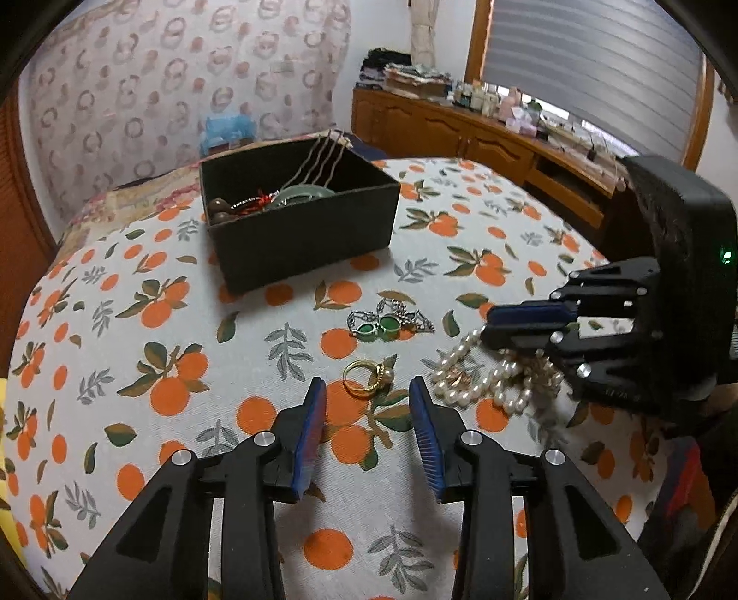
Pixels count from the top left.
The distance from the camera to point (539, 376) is 15.5 centimeters.
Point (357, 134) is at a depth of 197.3 centimeters.
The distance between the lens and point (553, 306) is 14.8 centimeters.
